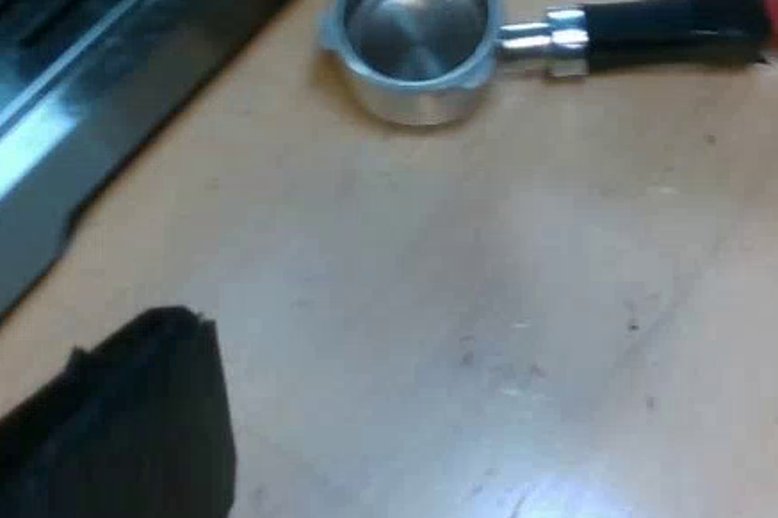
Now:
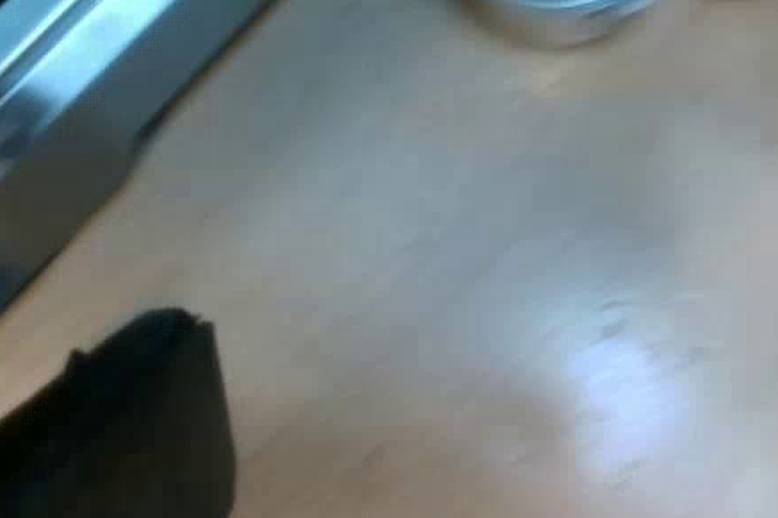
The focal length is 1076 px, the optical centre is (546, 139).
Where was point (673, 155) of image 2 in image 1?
[522, 204]
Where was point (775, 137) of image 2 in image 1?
[603, 187]
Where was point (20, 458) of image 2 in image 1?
on the gripper
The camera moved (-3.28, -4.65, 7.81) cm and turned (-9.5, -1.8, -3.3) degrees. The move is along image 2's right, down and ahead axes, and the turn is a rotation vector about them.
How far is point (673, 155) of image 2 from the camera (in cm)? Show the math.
Match in image 1: (522, 204)
Lens distortion: small
Without the rotation = (522, 204) rotated by (9.5, 1.8, 3.3) degrees = (557, 25)
Parallax in y = 25 - 155 = -130 px
Pixels from centre = 25 - 139 = -114 px
Depth = (focal length · move down - pixels from centre · move ahead) / parallax = (1076 · (-4.65) - (-114) · 7.81) / (-130) = (-5003.4 - (-890.34)) / (-130) = -4113.06 / (-130) = 31.6 cm
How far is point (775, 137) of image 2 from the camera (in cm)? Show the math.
Match in image 1: (603, 187)
Lens distortion: small
Without the rotation = (603, 187) rotated by (9.5, 1.8, 3.3) degrees = (640, 12)
Parallax in x = 640 - 775 = -135 px
Pixels from centre = 640 - 546 = 94 px
Depth = (focal length · move right - pixels from centre · move ahead) / parallax = (1076 · (-3.28) - 94 · 7.81) / (-135) = (-3529.28 - 734.14) / (-135) = -4263.42 / (-135) = 31.6 cm
